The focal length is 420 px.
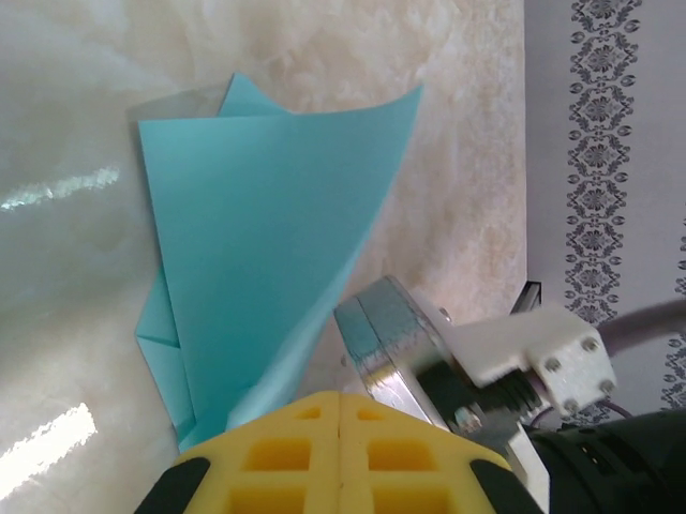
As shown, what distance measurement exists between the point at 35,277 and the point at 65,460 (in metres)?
0.049

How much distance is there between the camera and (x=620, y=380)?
65.5 cm

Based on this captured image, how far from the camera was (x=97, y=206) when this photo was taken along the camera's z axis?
110 millimetres

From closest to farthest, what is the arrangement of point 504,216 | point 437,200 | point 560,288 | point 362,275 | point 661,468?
point 661,468 → point 362,275 → point 437,200 → point 504,216 → point 560,288

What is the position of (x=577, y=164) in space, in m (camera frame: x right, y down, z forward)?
(0.329, -0.132, 0.571)

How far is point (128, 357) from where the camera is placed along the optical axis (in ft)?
0.395

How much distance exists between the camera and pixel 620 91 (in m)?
0.520

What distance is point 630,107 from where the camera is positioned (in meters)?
0.521

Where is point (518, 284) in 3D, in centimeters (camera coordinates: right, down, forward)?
(23.1, 3.0, 53.2)

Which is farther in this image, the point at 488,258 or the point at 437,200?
the point at 488,258

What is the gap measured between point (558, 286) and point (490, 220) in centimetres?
31.3

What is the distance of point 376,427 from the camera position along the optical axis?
7.3 cm

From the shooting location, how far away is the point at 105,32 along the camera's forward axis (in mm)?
109

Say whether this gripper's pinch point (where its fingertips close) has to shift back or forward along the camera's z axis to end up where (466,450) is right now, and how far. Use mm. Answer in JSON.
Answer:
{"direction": "back", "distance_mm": 28}

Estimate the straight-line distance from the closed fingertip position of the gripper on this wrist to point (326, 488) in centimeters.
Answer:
3.8

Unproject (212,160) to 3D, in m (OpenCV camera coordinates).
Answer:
(-0.041, -0.033, 0.139)

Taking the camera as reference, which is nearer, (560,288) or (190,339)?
(190,339)

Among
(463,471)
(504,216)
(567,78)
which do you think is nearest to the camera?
(463,471)

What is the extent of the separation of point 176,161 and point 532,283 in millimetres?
635

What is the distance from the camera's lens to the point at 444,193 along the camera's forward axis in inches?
12.10

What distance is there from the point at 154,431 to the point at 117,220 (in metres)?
0.066

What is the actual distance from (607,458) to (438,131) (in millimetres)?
218

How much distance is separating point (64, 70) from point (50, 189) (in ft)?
0.096

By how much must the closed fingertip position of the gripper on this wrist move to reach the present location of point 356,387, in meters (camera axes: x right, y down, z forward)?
(0.010, 0.034, 0.133)

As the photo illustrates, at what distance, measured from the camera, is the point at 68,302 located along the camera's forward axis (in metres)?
0.106

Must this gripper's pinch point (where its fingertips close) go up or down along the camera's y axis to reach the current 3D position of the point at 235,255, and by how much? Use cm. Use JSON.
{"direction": "up", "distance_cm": 3.6}

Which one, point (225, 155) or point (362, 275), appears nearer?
point (225, 155)
